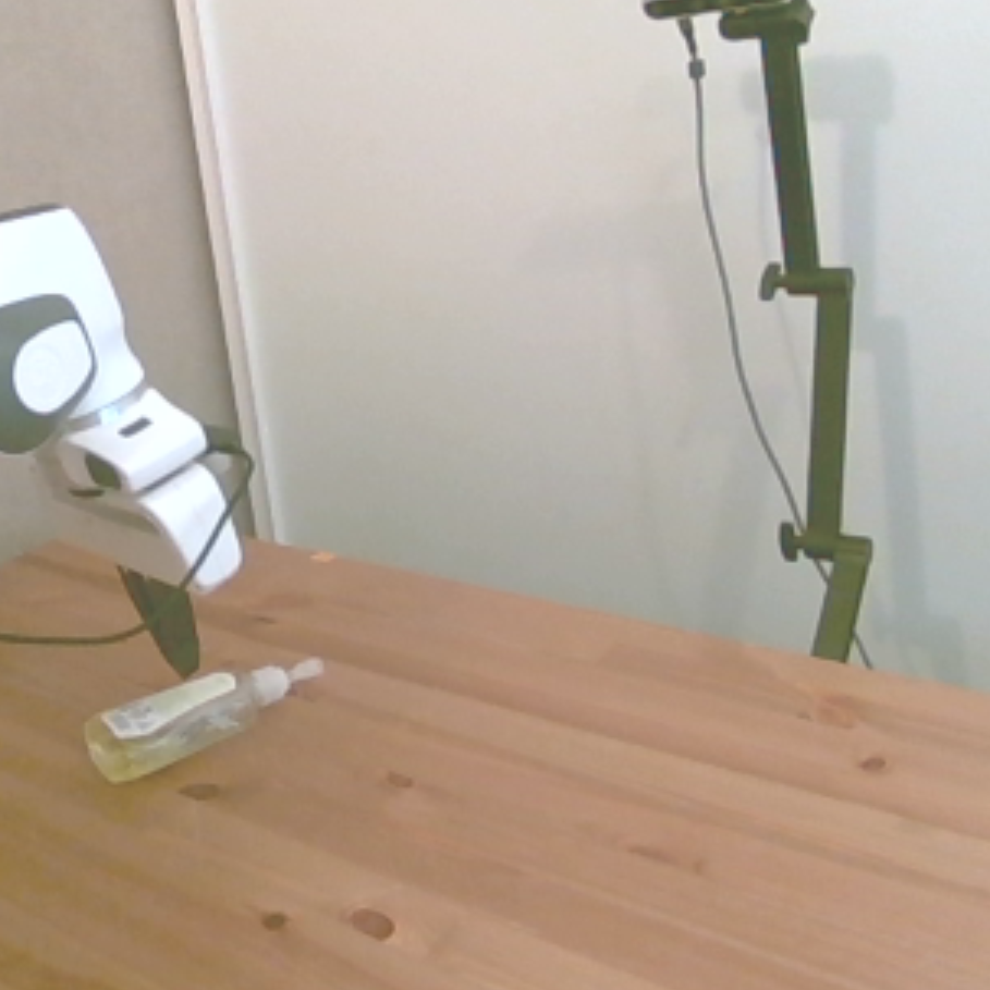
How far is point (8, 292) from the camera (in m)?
0.75
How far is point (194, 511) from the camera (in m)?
0.80
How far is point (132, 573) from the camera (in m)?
0.90
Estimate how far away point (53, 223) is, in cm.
79.0
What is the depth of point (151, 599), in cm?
89.3
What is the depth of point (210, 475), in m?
0.81
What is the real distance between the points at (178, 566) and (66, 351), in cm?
16.0
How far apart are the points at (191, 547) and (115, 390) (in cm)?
11.1
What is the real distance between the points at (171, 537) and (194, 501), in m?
0.03
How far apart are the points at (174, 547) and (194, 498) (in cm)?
3.2
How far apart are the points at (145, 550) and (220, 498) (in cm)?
7.1
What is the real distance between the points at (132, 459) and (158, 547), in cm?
7.0
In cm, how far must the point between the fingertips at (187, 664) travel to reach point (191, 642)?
2.4
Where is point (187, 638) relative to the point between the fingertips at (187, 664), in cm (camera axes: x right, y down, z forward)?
0.2, -2.2, -1.6
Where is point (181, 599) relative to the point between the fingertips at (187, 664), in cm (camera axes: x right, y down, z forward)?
-0.2, -5.2, -3.0
